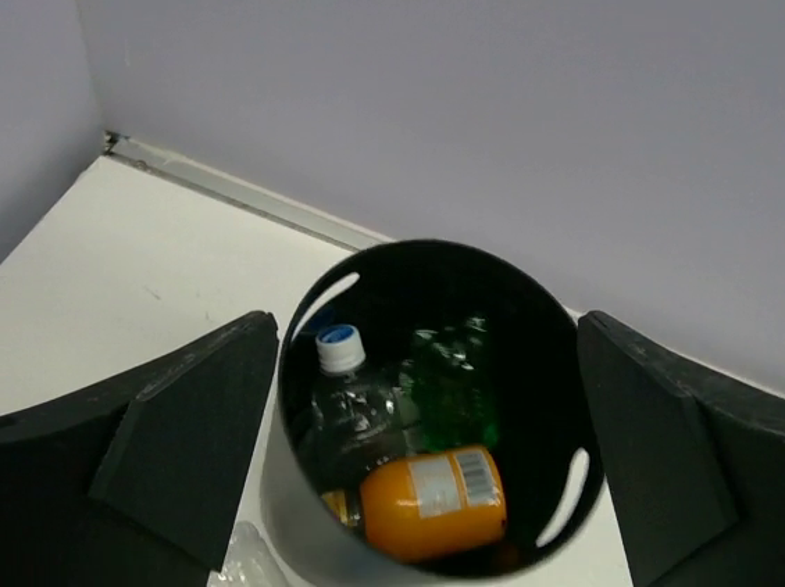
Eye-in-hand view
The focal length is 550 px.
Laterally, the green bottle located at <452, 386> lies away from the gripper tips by 0.9 cm right.
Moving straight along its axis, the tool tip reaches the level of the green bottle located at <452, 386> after 10.8 cm.
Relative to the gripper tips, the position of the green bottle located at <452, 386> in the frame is lower.
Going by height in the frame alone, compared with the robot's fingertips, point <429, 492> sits lower.
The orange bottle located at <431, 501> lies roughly 23.2 cm from the fingertips.
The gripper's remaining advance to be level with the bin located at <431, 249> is 14.8 cm.
